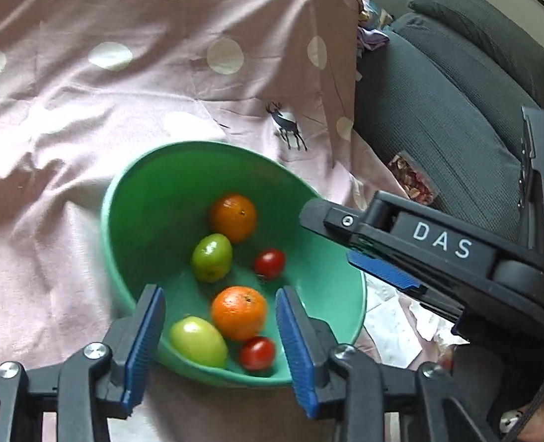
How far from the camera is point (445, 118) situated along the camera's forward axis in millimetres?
627

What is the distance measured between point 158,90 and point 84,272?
32.6cm

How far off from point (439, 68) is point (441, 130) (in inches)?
9.29

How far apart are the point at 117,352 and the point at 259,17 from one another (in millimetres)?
575

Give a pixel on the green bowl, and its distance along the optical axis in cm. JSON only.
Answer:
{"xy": [134, 210], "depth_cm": 22.1}

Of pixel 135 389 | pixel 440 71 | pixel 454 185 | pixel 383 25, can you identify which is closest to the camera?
pixel 135 389

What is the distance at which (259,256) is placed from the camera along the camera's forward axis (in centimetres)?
28.6

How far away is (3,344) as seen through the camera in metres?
0.130

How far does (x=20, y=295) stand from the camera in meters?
0.158

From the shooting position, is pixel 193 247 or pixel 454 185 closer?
pixel 193 247

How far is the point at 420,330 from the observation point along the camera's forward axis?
367 millimetres

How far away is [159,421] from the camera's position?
0.452 feet

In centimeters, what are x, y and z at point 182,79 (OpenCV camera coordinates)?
(-13.7, -22.6, 43.3)

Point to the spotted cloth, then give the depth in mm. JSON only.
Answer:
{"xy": [24, 130], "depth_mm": 226}

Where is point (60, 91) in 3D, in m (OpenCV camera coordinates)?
(-0.253, -0.161, 0.283)

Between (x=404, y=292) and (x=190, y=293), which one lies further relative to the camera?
(x=190, y=293)

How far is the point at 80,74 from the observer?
0.317 metres

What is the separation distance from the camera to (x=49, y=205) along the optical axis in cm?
18.3

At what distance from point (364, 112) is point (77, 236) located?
650mm
